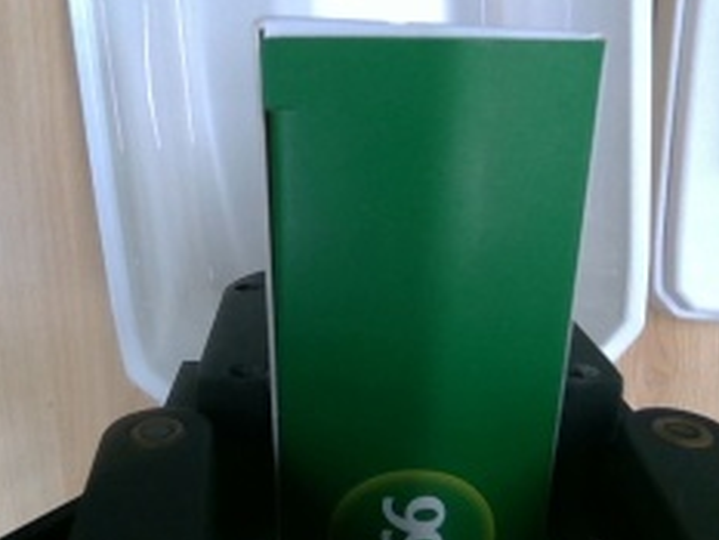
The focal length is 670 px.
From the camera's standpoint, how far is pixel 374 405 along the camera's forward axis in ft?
0.235

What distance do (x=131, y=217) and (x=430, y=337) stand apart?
0.171m

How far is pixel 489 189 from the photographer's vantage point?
0.216ft

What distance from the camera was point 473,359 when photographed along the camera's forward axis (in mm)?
71

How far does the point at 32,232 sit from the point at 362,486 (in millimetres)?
305

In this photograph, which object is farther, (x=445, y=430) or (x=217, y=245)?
(x=217, y=245)

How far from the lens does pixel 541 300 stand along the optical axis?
6.9 cm

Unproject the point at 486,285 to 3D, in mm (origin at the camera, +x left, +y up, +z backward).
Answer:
(-13, -2, -69)

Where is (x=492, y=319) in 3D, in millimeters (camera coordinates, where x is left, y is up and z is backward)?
(-14, -5, -70)

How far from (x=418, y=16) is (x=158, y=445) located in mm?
298

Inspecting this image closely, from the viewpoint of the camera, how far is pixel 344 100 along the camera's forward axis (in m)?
0.062

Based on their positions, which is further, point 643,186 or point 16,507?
point 16,507

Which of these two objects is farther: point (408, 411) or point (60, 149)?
point (60, 149)

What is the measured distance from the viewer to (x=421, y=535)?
7.6 cm

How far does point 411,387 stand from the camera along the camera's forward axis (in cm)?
7.1

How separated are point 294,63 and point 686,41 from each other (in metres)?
0.324

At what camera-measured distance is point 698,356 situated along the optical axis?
14.82 inches

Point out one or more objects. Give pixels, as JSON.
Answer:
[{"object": "bin", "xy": [140, 152]}]
